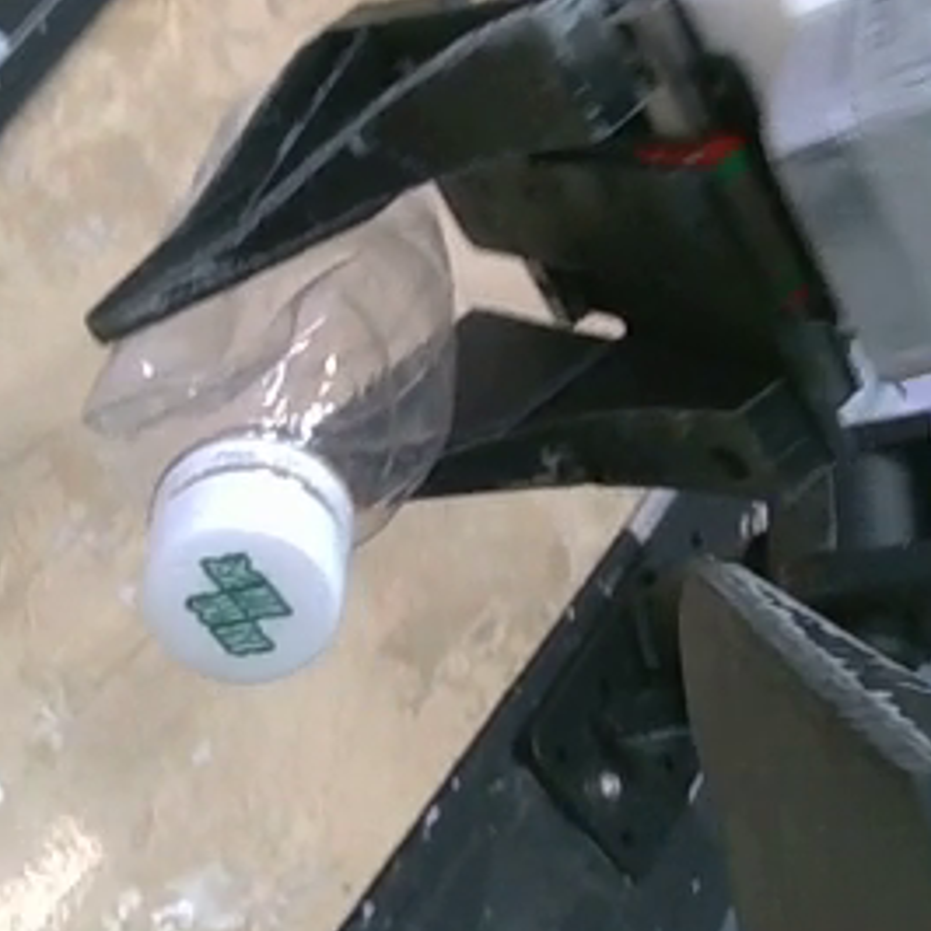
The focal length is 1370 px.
Does the white cap at x=246, y=561 measure less than 67 millimeters in width? Yes or no?
Answer: yes
The white cap at x=246, y=561 remains still. In the picture, must the labelled bottle travel down or up to get to it?
Answer: down
With the gripper camera fixed, should the labelled bottle be shifted right or left to centre it horizontally?
Answer: right
